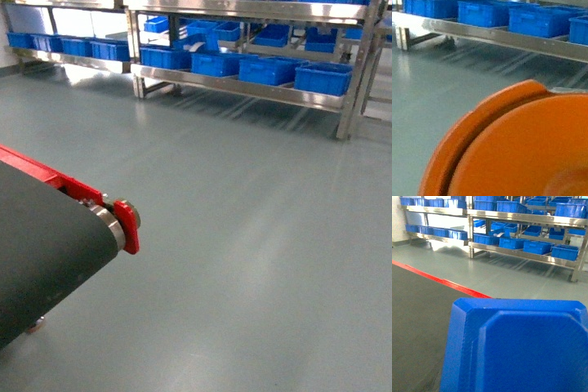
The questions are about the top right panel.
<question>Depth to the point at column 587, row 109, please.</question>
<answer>7.0 cm.</answer>
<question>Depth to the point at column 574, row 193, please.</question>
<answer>7.0 cm.</answer>
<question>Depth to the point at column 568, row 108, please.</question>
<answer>7.0 cm.</answer>
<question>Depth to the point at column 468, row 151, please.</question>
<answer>6.9 cm.</answer>
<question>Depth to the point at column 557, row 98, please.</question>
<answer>7.0 cm.</answer>
